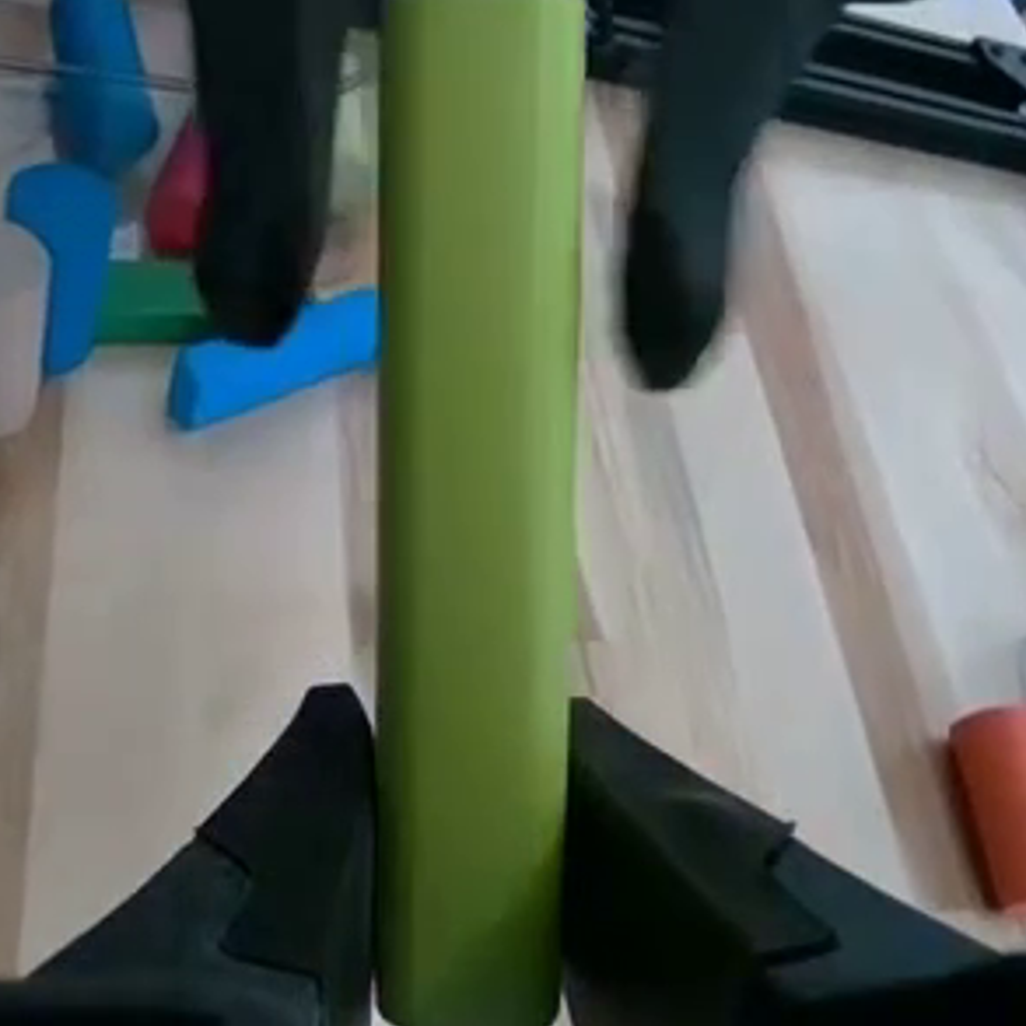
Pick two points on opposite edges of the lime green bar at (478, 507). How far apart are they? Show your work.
Actual size ≈ 1.4 cm
Endpoints: (382, 506), (571, 508)
Apparent size = √((571 - 382)² + (508 - 506)²) = 189 px
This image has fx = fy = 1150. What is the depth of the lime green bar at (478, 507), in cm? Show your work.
Depth = focal length × actual size / apparent size = 1150 × 1.4 / 189 = 8.5 cm
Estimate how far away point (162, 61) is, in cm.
43.8
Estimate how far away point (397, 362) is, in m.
0.086
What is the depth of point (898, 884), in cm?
34.7
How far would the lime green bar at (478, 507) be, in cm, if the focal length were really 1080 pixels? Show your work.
Depth = focal length × actual size / apparent size = 1080 × 1.4 / 189 = 8.0 cm
